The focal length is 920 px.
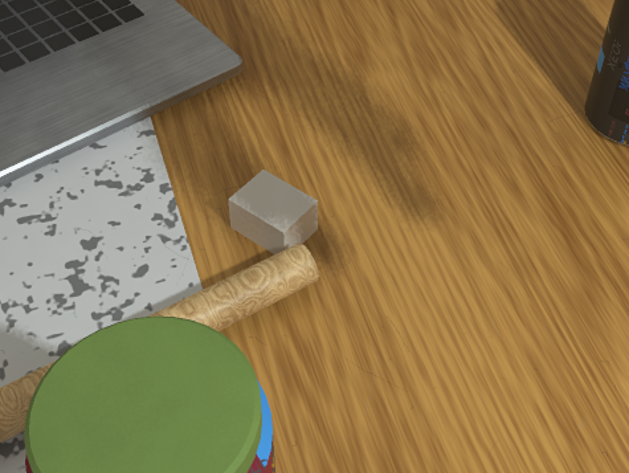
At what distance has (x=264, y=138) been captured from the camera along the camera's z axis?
24.88 inches

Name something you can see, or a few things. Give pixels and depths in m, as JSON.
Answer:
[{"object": "jar", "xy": [155, 457], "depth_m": 0.314}, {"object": "block", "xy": [273, 212], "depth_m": 0.553}]

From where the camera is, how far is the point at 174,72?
0.656m

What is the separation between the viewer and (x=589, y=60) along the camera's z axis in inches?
27.16

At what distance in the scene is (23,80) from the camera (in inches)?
25.56

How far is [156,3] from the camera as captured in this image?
70.9cm

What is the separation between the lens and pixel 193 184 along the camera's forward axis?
60.4 cm
